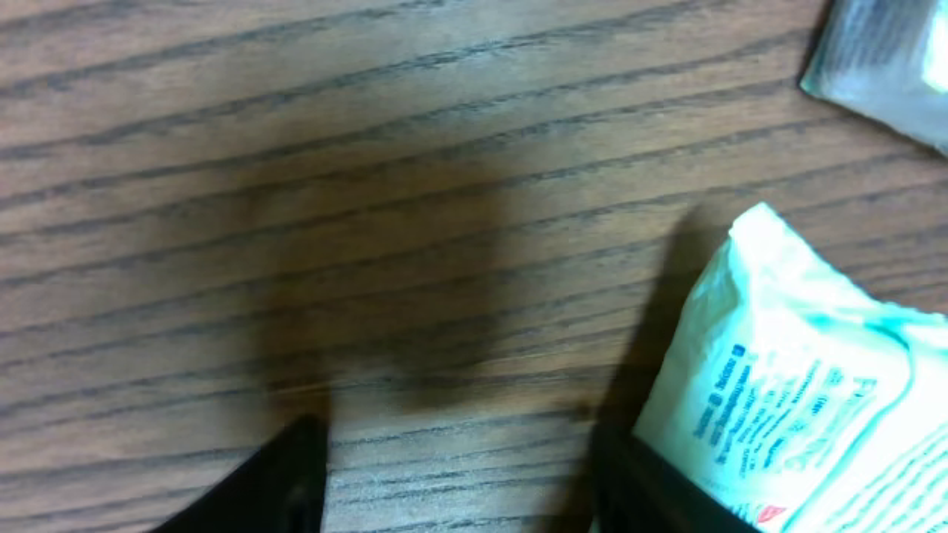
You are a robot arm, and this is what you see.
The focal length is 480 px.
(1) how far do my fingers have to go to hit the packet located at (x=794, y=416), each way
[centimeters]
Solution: right by 5.1 cm, up by 1.8 cm, back by 1.3 cm
